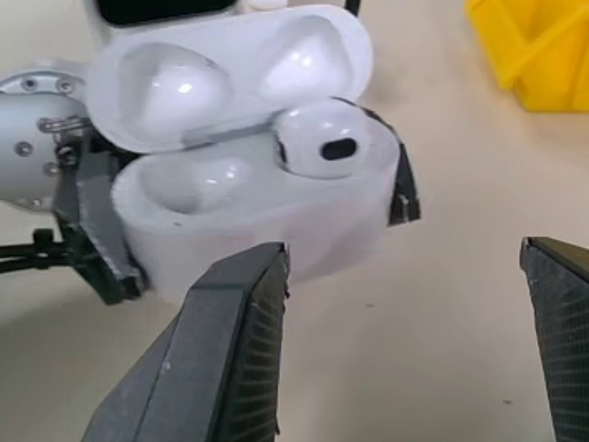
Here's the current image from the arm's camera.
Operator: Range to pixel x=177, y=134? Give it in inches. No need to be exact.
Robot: Approx. 6 inches.
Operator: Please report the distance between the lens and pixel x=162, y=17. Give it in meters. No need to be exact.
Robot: Approx. 0.21 meters.
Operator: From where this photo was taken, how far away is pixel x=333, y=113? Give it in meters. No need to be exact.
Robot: Approx. 0.14 meters.
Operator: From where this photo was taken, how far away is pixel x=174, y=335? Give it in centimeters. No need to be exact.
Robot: Approx. 7 centimeters.
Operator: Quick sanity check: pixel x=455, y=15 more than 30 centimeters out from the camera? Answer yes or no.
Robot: Yes.
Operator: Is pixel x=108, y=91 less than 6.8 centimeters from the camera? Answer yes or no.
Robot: No.
